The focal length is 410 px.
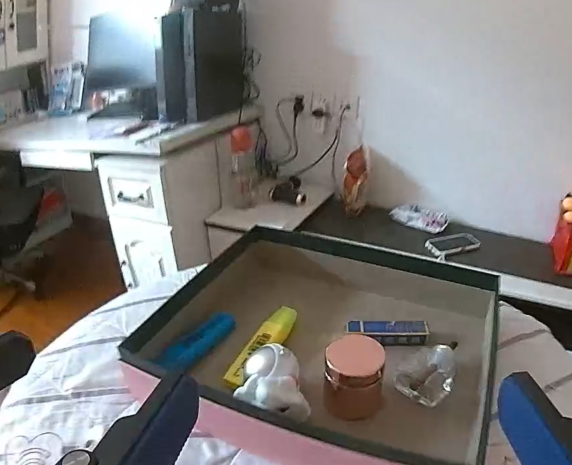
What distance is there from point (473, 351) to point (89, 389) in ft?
1.17

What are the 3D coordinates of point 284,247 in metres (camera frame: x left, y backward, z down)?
(0.002, -0.464, 0.017)

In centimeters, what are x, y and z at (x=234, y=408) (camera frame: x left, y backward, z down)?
(3.6, -24.9, 11.3)

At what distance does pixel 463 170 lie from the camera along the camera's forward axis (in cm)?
122.4

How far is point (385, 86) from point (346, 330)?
1057 millimetres

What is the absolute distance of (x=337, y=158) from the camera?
1.41 metres

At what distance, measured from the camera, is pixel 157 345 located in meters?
0.33

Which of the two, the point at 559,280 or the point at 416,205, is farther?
the point at 416,205

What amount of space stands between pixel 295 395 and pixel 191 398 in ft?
0.59

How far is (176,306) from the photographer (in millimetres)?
357

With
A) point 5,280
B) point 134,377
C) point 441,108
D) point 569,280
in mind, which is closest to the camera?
point 134,377

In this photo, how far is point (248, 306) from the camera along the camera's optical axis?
0.42 metres

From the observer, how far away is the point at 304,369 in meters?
0.34

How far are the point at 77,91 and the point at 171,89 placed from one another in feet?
3.33

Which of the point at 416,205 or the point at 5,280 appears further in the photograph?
the point at 5,280

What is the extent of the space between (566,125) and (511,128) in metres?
0.18

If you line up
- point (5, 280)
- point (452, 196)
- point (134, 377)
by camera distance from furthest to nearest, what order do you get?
point (5, 280) → point (452, 196) → point (134, 377)

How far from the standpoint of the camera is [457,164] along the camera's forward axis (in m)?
1.23

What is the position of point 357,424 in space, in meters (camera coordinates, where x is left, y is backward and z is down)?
(-0.051, -0.281, 0.145)

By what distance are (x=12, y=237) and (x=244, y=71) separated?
4.001 ft

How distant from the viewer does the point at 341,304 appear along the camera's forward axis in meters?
0.42

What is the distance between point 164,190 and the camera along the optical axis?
1.11 meters

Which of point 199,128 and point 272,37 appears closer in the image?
point 199,128
